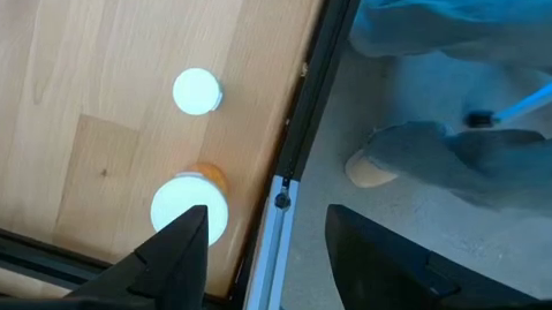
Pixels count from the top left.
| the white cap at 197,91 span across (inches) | 1.1 |
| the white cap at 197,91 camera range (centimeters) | 21.1 |
